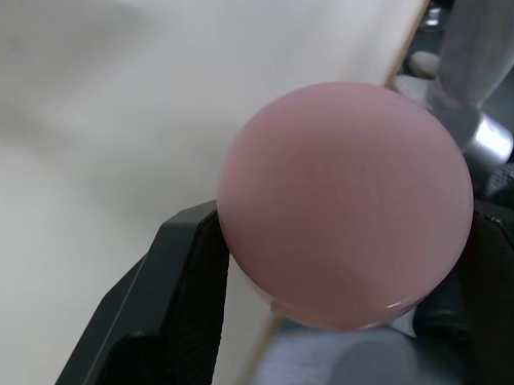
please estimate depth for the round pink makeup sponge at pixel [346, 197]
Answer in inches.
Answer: 3.1 inches.
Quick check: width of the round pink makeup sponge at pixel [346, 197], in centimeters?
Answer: About 5.1 centimeters.
